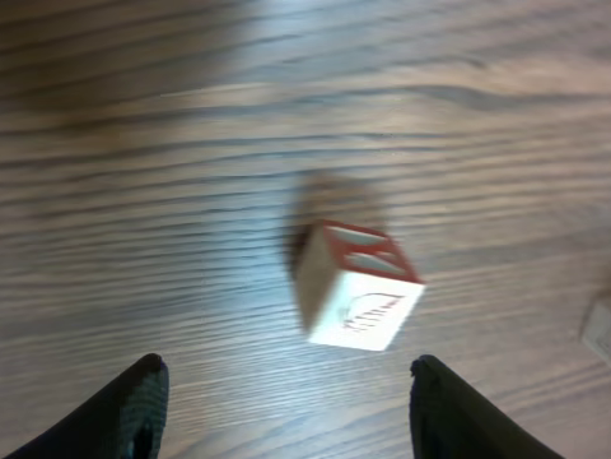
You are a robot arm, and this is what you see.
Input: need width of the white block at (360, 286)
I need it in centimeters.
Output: 4.3cm
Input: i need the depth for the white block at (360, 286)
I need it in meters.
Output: 0.126m
